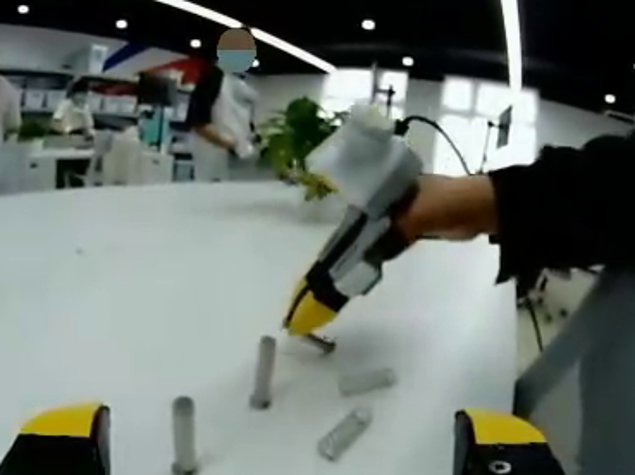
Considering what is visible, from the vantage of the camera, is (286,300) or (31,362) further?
(286,300)

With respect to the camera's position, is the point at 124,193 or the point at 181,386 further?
the point at 124,193

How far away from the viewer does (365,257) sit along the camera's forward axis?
28.3cm

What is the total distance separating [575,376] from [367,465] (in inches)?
7.78

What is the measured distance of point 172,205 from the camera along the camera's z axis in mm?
952

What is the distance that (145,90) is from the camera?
3.713 metres

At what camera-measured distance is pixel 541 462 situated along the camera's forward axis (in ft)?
0.226

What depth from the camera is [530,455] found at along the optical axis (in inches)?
2.88

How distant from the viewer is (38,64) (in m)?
3.096

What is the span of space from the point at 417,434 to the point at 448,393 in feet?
0.244

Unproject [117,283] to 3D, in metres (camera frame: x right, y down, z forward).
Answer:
(-0.252, 0.058, 0.410)

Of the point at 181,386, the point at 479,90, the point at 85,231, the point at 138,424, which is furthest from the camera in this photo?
the point at 479,90

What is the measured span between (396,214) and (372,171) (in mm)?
41

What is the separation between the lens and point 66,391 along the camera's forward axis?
0.207m

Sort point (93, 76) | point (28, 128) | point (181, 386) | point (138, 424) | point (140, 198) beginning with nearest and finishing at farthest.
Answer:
point (138, 424) → point (181, 386) → point (140, 198) → point (28, 128) → point (93, 76)

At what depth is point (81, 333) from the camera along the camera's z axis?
0.287 meters

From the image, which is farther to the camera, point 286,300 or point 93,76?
point 93,76

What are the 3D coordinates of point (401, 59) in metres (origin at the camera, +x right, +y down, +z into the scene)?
(1.156, -2.372, 4.374)

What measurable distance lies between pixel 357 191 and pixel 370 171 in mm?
19

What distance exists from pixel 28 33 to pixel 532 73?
624.6 cm

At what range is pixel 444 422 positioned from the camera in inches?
10.21

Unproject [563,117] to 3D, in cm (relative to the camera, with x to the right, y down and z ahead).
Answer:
(304.6, -145.9, 355.7)

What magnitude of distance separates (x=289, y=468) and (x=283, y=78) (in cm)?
557.9
